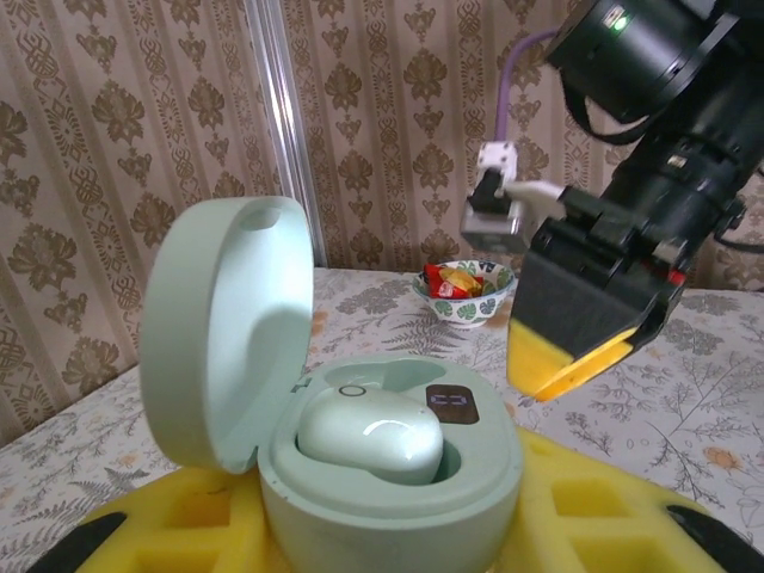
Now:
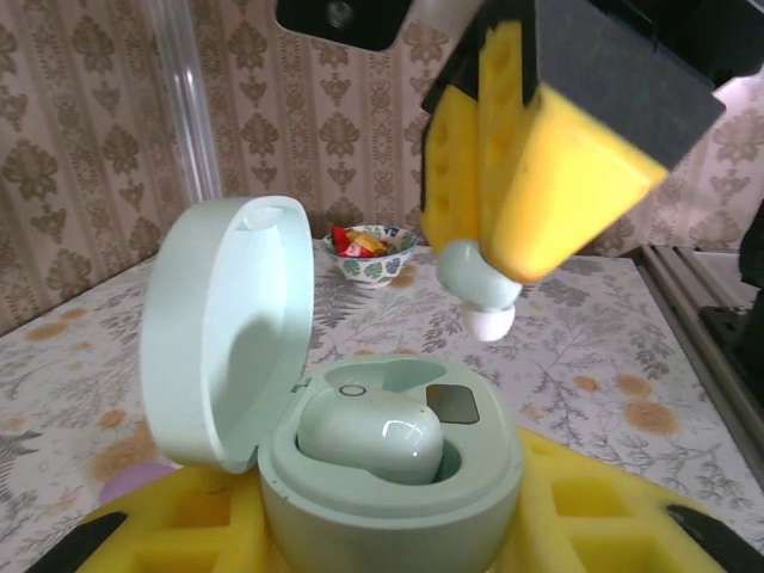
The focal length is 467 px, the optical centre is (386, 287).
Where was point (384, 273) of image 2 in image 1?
[479, 314]
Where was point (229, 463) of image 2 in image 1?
on the gripper
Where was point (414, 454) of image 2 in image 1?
moved
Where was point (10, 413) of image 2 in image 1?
[126, 449]
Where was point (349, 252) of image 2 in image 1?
[441, 292]
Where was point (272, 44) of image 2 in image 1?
[366, 83]
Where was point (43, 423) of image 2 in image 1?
[151, 462]
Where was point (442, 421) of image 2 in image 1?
on the gripper
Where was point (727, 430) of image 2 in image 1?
out of view
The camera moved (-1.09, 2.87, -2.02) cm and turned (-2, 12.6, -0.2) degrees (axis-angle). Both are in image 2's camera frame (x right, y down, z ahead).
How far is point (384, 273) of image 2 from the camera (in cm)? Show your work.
Match in image 1: (479, 314)
Lens distortion: small
Without the rotation = (479, 314) rotated by (2, -12.6, 0.2) degrees = (375, 297)
Shift in y = 297 - 273 = 24 px
Pixels from centre = 297 - 287 = 10 px
Depth = (focal length * move down - pixels from centre * move ahead) / shift = (467 * 2.87 - 10 * (-2.02)) / 24 = (1340.29 - (-20.2)) / 24 = 1360.49 / 24 = 56.7 cm
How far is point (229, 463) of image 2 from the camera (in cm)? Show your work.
Match in image 1: it moves with the camera, so can't triangulate
Depth ~ 6.1 cm
